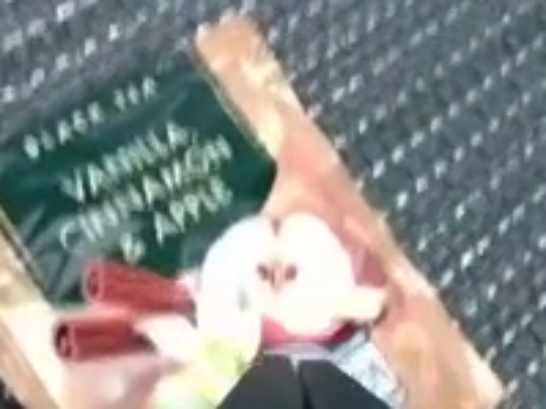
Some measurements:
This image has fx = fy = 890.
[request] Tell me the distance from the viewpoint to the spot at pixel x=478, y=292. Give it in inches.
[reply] 6.3 in
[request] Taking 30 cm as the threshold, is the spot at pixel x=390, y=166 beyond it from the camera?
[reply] No
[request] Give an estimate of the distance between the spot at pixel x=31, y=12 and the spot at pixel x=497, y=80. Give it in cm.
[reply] 9.0 cm
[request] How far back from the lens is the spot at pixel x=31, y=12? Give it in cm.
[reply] 14.3 cm
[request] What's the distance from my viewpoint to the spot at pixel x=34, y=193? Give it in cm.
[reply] 13.2 cm
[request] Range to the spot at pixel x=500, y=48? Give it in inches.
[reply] 7.1 in
